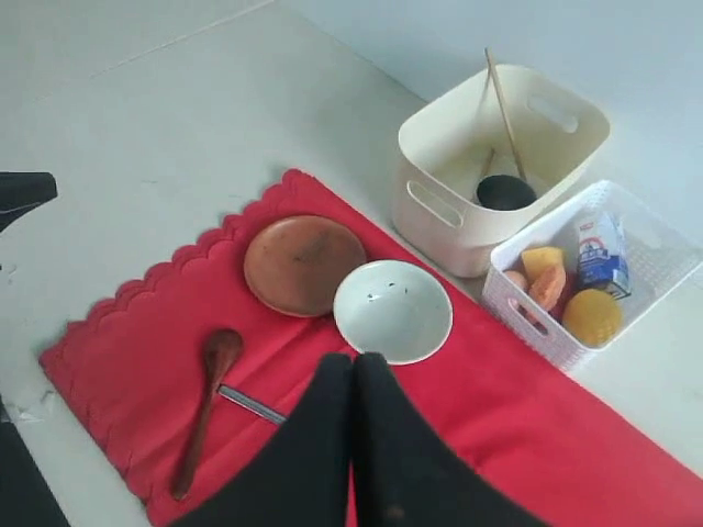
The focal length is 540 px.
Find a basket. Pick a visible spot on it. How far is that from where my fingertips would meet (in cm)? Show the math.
Where the fingertips would meet: pixel (356, 394), depth ≈ 12.0 cm
Basket: pixel (660, 257), depth ≈ 65.3 cm
Forward = object depth - fingertip depth = 65.3 - 12.0 = 53.3 cm
Right of the fingertips ≈ 37.1 cm
Down from the fingertips ≈ -1.5 cm
Distance = √(forward² + right² + down²) = √(53.3² + 37.1² + (-1.5)²) = 65.0 cm
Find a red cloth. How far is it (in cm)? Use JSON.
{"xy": [545, 441], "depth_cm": 55.0}
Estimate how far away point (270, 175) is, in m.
0.778
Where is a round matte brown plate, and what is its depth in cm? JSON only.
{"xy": [301, 257], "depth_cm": 67.5}
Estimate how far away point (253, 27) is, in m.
1.004
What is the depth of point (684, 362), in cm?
62.2
